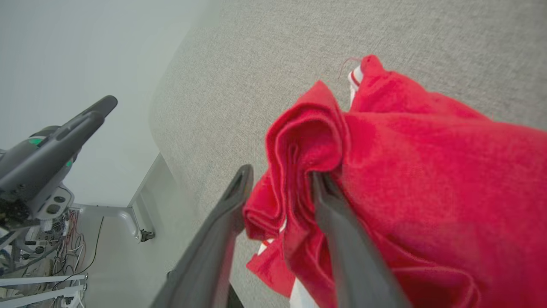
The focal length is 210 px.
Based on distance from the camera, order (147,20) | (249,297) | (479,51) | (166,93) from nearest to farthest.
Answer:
(479,51) → (249,297) → (166,93) → (147,20)

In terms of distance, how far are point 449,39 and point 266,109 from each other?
0.466ft

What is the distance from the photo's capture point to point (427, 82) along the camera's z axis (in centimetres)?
12.5

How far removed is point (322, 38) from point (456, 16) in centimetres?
9.4

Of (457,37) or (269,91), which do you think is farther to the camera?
(269,91)

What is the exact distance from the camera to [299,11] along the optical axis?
0.215 m

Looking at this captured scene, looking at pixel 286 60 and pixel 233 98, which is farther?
pixel 233 98

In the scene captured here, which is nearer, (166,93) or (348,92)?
(348,92)

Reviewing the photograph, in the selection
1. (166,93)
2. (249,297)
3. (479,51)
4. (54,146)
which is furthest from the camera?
(166,93)

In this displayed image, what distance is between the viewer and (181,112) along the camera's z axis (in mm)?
318

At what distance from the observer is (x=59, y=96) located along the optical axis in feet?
1.633

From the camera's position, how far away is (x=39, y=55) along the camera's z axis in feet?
1.433

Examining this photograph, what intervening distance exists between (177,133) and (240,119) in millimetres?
137

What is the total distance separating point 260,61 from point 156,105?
259mm

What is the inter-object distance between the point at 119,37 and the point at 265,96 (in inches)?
19.28

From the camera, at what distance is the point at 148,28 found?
49.5 centimetres

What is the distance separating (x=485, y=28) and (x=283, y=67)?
0.476 feet

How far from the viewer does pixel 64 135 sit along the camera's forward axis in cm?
14.5

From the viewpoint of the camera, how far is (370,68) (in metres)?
0.114

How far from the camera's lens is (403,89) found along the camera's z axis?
0.107 meters

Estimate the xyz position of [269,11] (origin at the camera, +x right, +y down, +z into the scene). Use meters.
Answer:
(-0.004, -0.166, 0.247)

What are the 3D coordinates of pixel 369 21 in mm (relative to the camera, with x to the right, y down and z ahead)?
(76, -103, 163)

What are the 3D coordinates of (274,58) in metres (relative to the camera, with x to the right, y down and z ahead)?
(0.001, -0.097, 0.217)
